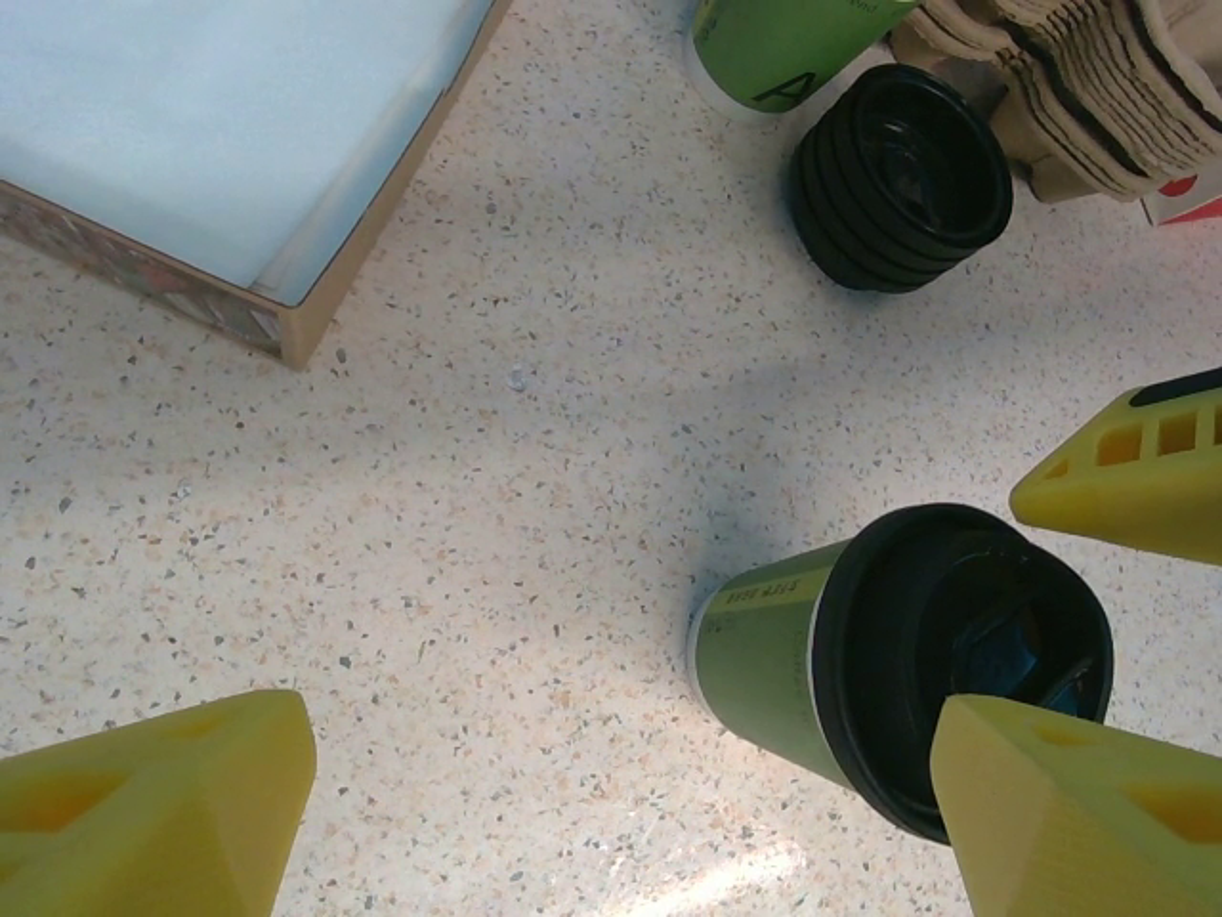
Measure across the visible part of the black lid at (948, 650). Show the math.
Real span ≈ 7.9 cm
Endpoints: (830, 744), (1061, 562)
Apparent span = √((1061 - 830)² + (744 - 562)²) = 294 px
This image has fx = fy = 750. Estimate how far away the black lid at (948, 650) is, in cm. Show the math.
Distance from the camera = focal length × real span / apparent span = 750 × 7.9 / 294 = 20.2 cm
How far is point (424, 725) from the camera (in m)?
0.25
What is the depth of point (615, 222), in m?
0.32
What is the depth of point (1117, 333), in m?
0.42
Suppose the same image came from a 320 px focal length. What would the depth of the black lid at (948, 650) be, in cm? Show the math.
Distance from the camera = focal length × real span / apparent span = 320 × 7.9 / 294 = 8.6 cm
